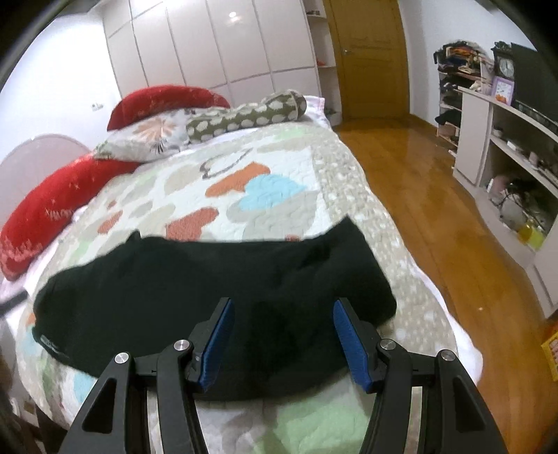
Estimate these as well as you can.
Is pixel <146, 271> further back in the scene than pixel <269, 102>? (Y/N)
N
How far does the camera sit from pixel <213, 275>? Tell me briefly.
Roughly 0.182 metres from the viewpoint.
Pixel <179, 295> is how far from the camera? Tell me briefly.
Looks like 0.172 metres.
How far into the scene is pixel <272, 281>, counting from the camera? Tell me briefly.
Somewhere near 0.168 metres.
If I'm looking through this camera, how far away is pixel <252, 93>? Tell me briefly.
Roughly 1.676 metres.
